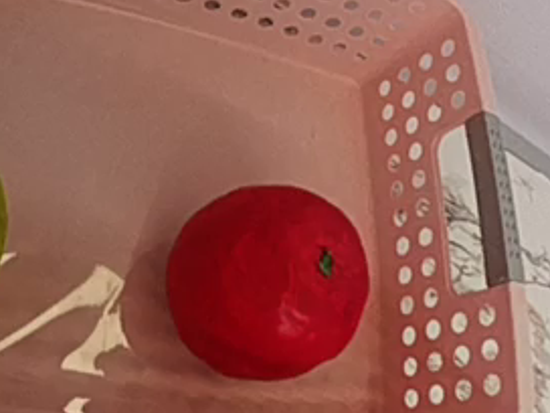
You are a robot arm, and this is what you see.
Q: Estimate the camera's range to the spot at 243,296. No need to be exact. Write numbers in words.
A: twenty-three centimetres
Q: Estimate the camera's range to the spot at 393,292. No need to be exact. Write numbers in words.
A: thirty-three centimetres
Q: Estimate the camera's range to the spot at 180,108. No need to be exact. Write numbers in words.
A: thirty-one centimetres
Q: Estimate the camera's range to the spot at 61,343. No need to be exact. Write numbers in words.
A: twenty-five centimetres
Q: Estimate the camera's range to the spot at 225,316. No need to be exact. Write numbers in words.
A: twenty-three centimetres
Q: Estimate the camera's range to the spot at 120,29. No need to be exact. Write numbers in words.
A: thirty-one centimetres
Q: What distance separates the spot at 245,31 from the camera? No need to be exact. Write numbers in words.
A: thirty-four centimetres
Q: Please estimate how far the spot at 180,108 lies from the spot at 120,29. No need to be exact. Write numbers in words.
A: five centimetres
